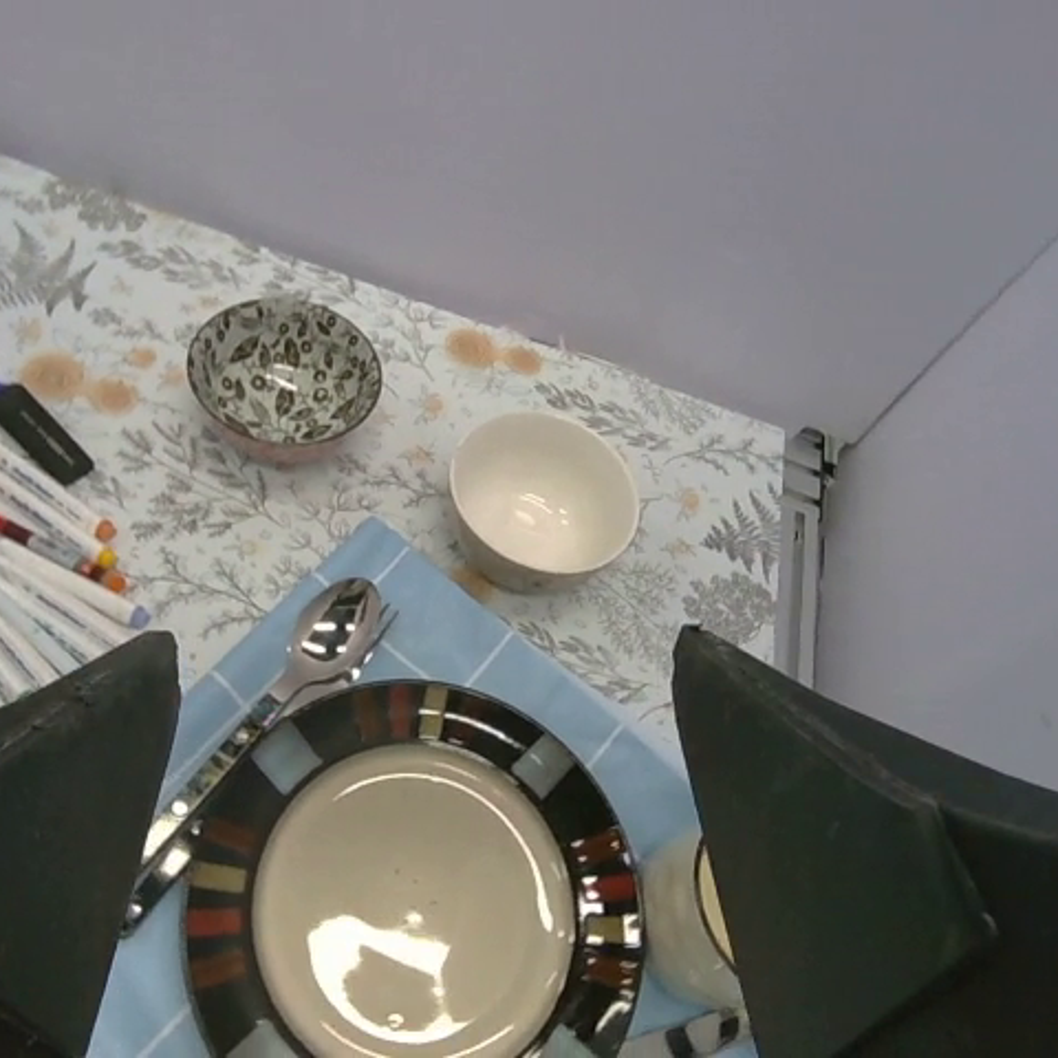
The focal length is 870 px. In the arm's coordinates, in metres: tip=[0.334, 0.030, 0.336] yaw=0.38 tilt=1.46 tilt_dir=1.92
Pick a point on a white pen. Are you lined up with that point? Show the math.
White pen: pixel (29, 474)
Going straight down, the gripper lands at: (290, 937)
Offset right in the image ~ -0.175 m
Offset up in the image ~ 0.243 m
Image right, in the arm's axes = (cos(yaw), sin(yaw)) = (cos(0.38), sin(0.38)) = (0.929, 0.371)
Image up, in the arm's axes = (-sin(yaw), cos(yaw)) = (-0.371, 0.929)
Move = offset right * image right + offset up * image up = -0.175 * (0.929, 0.371) + 0.243 * (-0.371, 0.929) = (-0.253, 0.161) m
New position = tip + move = (0.334, 0.030) + (-0.253, 0.161) = (0.081, 0.191) m
Length of the move = sqrt((-0.253)**2 + 0.161**2) = 0.300 m
Lined up (within 0.02 m)? 0.300 >= 0.02, so no
